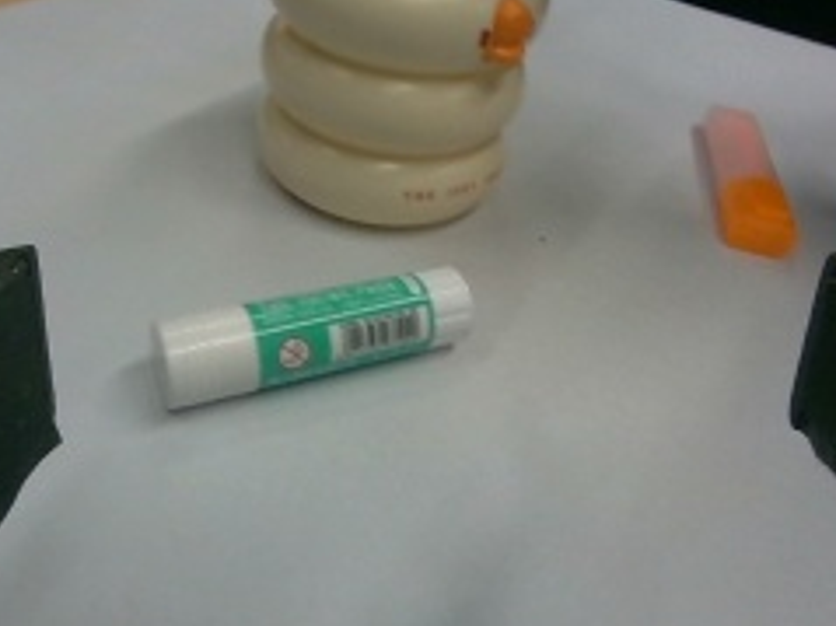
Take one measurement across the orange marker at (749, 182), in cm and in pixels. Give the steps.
True span ≈ 2.8 cm
Edges: (716, 189), (778, 177)
Span in pixels = √((778 - 716)² + (189 - 177)²) = 63 px
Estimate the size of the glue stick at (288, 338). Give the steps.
True span ≈ 9.6 cm
Edges: (160, 367), (471, 298)
Span in pixels = √((471 - 160)² + (367 - 298)²) = 319 px
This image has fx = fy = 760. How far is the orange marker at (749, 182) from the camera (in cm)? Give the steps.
Depth = focal length × true span / span in pixels = 760 × 2.8 / 63 = 33.8 cm
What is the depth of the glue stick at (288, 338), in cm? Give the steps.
Depth = focal length × true span / span in pixels = 760 × 9.6 / 319 = 22.9 cm
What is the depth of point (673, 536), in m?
0.205
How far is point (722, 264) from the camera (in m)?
0.309
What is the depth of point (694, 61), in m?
0.484
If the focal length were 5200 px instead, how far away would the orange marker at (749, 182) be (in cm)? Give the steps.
Depth = focal length × true span / span in pixels = 5200 × 2.8 / 63 = 231.1 cm
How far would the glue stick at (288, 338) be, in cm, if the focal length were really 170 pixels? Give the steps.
Depth = focal length × true span / span in pixels = 170 × 9.6 / 319 = 5.1 cm
